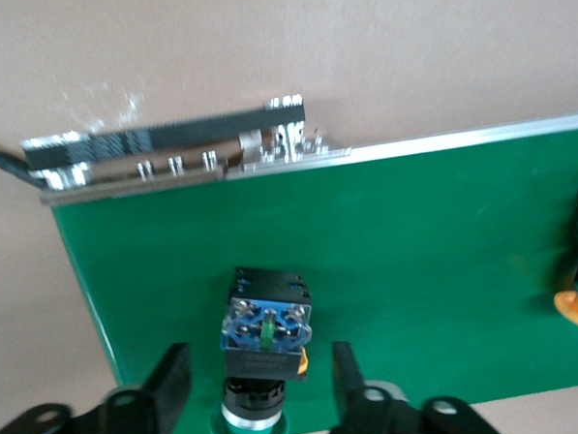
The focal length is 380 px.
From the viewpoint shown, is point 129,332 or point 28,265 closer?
point 129,332

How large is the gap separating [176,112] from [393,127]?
0.13 metres

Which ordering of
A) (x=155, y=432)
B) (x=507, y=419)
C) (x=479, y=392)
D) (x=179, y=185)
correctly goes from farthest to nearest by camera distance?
(x=507, y=419)
(x=479, y=392)
(x=179, y=185)
(x=155, y=432)

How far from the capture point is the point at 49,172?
15.8 centimetres

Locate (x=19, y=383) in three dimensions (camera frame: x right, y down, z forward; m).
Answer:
(-0.194, 0.120, 0.265)

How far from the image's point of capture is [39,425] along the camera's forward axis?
0.323ft

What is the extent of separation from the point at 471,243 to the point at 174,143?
14.5 centimetres

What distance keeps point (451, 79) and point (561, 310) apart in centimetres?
13.9

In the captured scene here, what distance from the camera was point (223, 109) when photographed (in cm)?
21.6

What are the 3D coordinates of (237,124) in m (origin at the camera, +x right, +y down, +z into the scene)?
(-0.024, -0.043, 0.175)

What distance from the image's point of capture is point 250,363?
0.15 metres

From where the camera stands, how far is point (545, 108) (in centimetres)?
23.3

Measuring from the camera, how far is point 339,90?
0.22 m

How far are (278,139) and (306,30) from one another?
69 millimetres

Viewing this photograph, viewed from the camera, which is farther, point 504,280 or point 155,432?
point 504,280

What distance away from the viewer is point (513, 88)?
227mm

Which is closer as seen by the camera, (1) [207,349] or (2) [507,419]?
(1) [207,349]

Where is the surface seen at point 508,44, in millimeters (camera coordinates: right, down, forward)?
(128, -101, 218)

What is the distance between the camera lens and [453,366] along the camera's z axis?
19.8cm

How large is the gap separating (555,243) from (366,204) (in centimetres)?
9.6

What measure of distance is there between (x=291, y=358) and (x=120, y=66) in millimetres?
177

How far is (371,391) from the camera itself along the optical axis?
113mm

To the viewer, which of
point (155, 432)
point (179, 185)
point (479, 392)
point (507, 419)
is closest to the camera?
point (155, 432)
